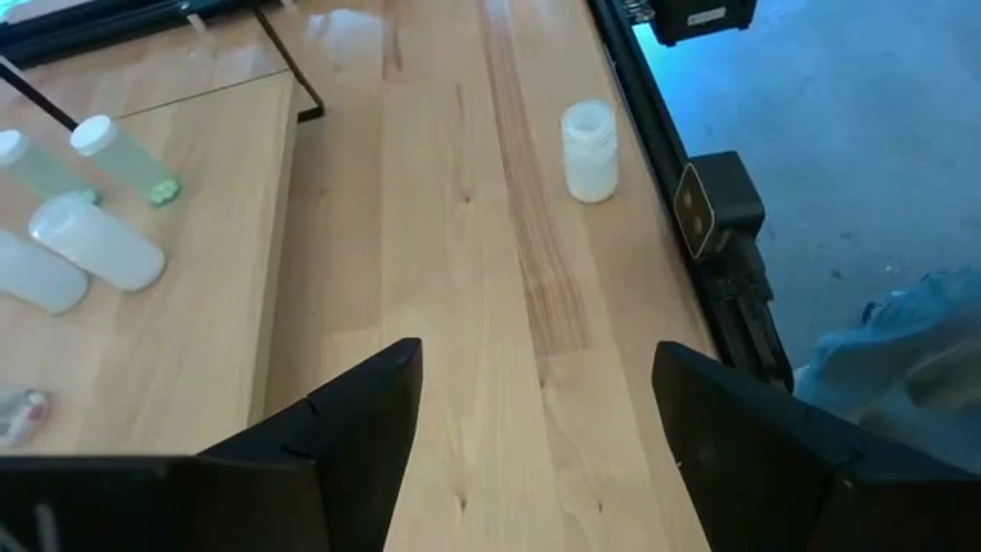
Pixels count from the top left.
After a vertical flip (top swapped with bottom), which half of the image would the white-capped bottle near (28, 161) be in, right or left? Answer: left
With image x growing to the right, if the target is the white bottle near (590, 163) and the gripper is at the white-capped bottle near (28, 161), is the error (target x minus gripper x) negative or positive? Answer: positive
